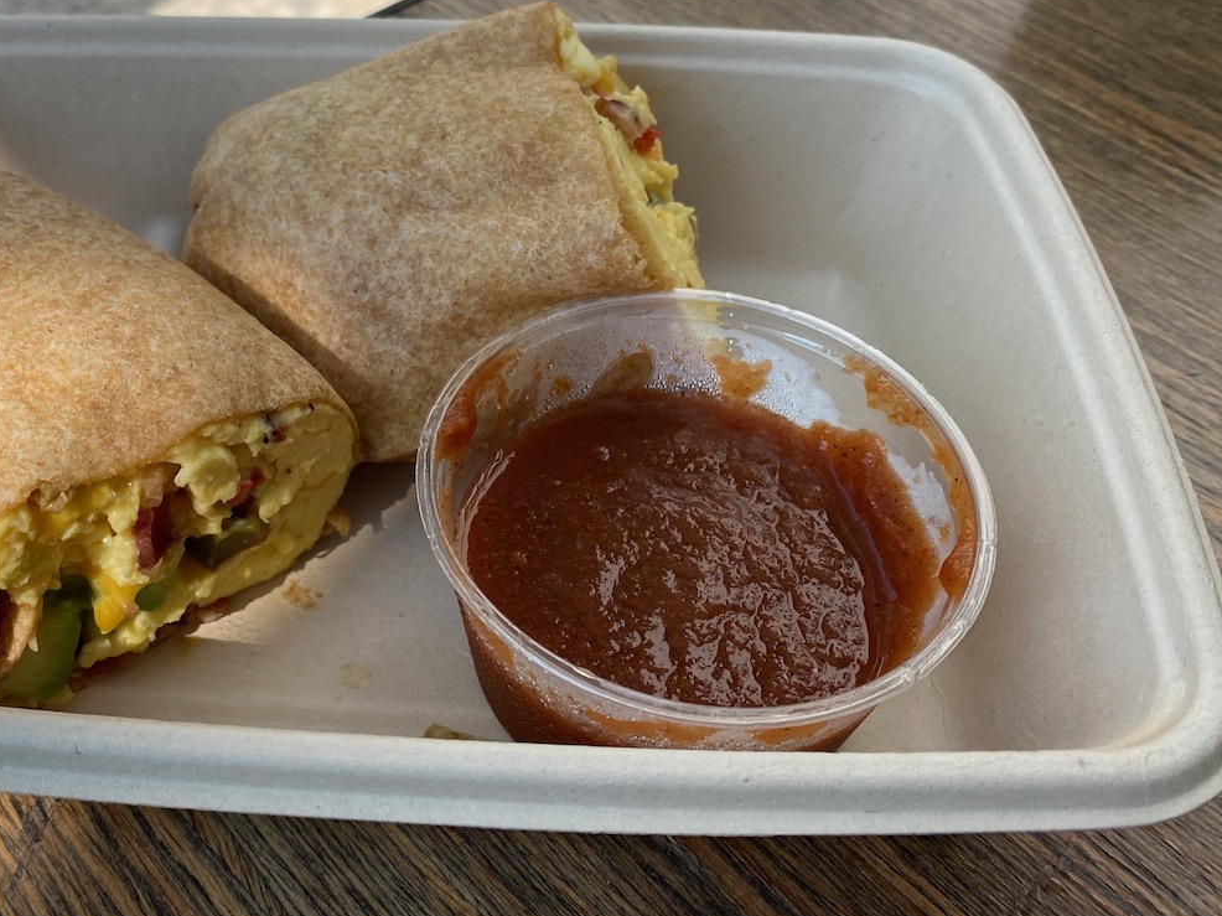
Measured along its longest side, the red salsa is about 2.5 in.
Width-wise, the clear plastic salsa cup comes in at 3.0 in.
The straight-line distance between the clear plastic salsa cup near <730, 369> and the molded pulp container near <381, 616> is 2.4 in.
